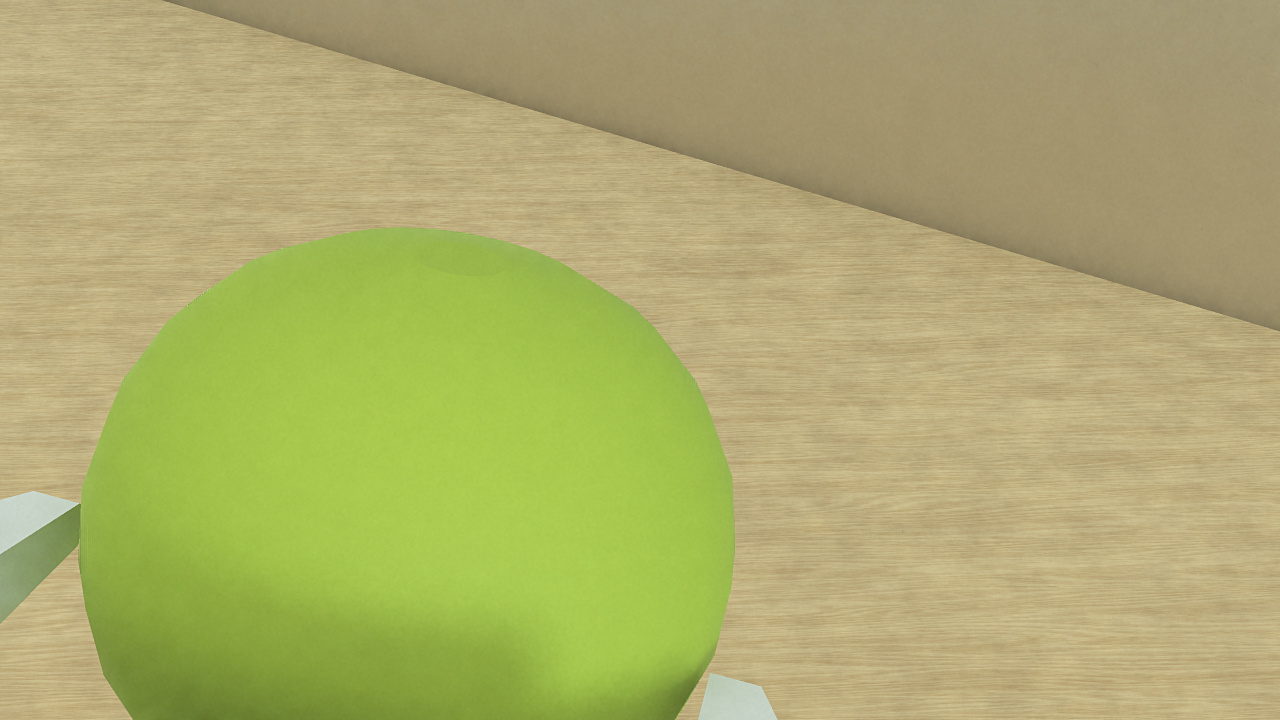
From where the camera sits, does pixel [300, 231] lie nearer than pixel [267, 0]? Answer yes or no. yes
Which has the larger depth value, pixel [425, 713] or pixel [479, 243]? pixel [479, 243]
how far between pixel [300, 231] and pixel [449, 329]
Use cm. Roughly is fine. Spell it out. two hundred thirty-four centimetres
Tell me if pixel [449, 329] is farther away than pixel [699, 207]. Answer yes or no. no
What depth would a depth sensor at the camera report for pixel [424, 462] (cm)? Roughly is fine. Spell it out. fifteen centimetres
